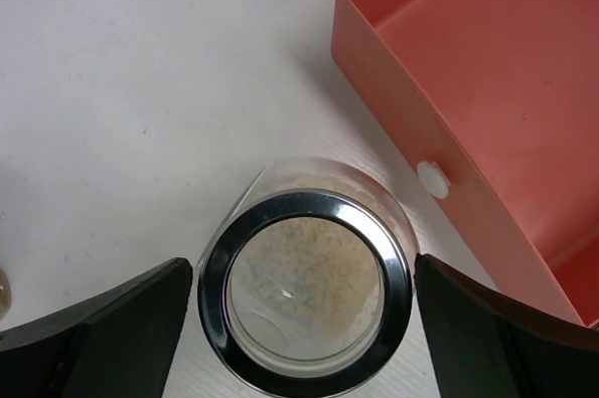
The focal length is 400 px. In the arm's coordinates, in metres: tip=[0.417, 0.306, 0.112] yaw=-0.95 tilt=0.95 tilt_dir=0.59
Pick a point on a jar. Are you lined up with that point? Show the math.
Jar: at (306, 285)
Going straight down, the gripper lands at: (301, 257)
Error right in the image ≈ 0.003 m
Error up in the image ≈ -0.016 m
Image right, in the arm's axes = (cos(yaw), sin(yaw)) = (cos(-0.95), sin(-0.95)) = (0.582, -0.813)
Image up, in the arm's axes = (-sin(yaw), cos(yaw)) = (0.813, 0.582)
Move = error right · image right + error up · image up = 0.003 · (0.582, -0.813) + (-0.016) · (0.813, 0.582) = (-0.011, -0.012) m
New position = tip + move = (0.417, 0.306) + (-0.011, -0.012) = (0.406, 0.294) m
Distance to move = √((-0.011)² + (-0.012)²) = 0.016 m
Lined up (within 0.02 m)? 0.016 < 0.02, so yes
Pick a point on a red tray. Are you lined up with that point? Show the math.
Red tray: at (496, 73)
Going straight down, the gripper lands at: (301, 257)
Error right in the image ≈ 0.115 m
Error up in the image ≈ 0.106 m
Image right, in the arm's axes = (cos(yaw), sin(yaw)) = (cos(-0.95), sin(-0.95)) = (0.582, -0.813)
Image up, in the arm's axes = (-sin(yaw), cos(yaw)) = (0.813, 0.582)
Move = error right · image right + error up · image up = 0.115 · (0.582, -0.813) + 0.106 · (0.813, 0.582) = (0.153, -0.032) m
New position = tip + move = (0.417, 0.306) + (0.153, -0.032) = (0.570, 0.274) m
Distance to move = √(0.153² + (-0.032)²) = 0.156 m
Lined up (within 0.02 m)? 0.156 ≥ 0.02, so no
